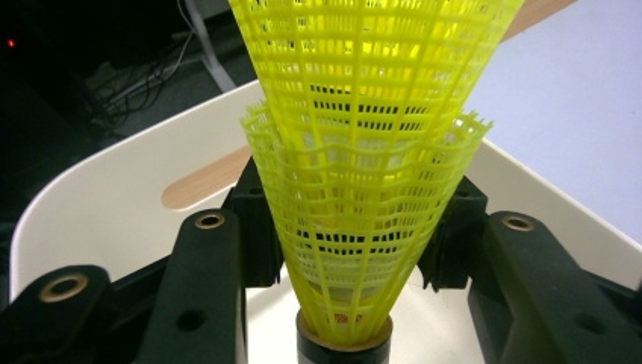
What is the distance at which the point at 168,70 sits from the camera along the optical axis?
1589 millimetres

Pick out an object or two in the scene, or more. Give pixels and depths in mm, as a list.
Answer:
- shuttlecocks (356, 188): 64 mm

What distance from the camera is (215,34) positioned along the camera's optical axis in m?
1.789

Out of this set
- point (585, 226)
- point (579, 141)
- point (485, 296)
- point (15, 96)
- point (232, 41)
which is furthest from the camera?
point (232, 41)

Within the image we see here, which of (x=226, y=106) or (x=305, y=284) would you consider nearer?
(x=305, y=284)

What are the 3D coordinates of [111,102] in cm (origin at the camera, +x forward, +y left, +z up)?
(146.6, 94.3, 35.9)

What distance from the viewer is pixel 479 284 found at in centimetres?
8.4

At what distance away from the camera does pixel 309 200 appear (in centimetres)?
6.7

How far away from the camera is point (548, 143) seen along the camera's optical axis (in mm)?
324

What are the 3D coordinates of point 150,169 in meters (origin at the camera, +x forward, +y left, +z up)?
(0.173, 0.090, 0.007)

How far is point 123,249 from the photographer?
183 mm

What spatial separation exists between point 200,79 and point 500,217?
166.4 centimetres

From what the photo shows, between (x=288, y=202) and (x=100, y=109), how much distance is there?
141.5 cm

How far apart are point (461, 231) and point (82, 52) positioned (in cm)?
160.6

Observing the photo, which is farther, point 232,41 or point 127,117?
point 232,41

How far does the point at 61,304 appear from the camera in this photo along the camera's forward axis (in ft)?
0.182

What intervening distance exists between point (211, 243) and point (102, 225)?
13.7 cm

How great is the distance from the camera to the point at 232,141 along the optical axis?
191 millimetres
